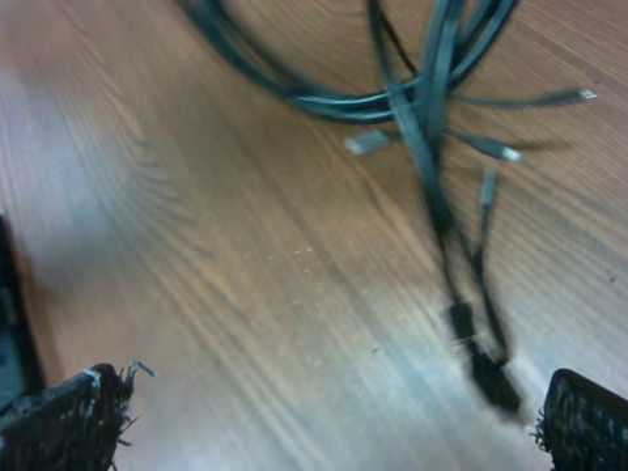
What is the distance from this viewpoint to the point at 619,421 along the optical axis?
0.221ft

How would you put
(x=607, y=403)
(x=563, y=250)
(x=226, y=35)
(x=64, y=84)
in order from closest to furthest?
(x=607, y=403) < (x=563, y=250) < (x=226, y=35) < (x=64, y=84)

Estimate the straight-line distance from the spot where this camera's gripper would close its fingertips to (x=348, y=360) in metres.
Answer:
0.247

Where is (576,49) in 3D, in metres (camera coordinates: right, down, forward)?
(0.235, -0.167, 0.362)

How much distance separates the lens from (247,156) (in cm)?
44.3

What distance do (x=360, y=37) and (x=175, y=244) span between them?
0.291m

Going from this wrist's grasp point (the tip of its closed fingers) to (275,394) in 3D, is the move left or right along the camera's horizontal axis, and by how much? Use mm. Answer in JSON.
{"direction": "left", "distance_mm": 36}

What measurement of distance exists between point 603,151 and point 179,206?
393 millimetres

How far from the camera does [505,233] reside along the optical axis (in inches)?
12.79

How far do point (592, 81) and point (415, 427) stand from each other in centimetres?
31.9

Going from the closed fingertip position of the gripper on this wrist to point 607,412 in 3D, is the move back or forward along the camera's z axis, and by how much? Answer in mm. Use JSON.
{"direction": "back", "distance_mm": 24}

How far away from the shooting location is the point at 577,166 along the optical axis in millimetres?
324

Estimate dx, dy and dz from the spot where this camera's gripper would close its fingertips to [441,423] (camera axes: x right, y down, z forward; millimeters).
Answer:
(84, 98, 199)

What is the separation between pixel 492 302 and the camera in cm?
31.0

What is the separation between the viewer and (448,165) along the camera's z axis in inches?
14.30

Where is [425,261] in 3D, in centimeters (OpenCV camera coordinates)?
(9.1, 2.1, 33.9)

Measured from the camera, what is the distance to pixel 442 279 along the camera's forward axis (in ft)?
1.081

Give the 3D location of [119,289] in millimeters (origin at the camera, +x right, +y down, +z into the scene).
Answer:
(-193, 54, 436)

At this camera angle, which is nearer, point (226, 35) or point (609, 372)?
point (609, 372)

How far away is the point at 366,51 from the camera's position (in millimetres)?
442

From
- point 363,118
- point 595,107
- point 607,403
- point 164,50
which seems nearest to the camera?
point 607,403

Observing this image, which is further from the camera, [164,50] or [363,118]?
[164,50]

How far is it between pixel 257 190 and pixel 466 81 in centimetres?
22.5

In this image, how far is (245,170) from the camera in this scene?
43.8 centimetres

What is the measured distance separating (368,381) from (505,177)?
7.83 inches

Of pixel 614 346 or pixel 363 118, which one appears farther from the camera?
pixel 363 118

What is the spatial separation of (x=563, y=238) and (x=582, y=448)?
0.272m
